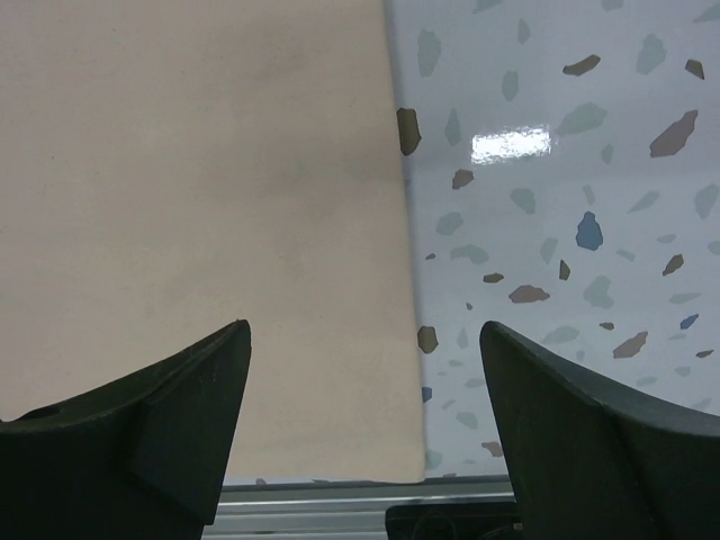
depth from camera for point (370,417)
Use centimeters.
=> 29.3
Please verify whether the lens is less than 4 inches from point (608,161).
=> no
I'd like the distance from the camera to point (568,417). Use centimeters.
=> 8.4
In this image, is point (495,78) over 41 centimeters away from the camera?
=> no
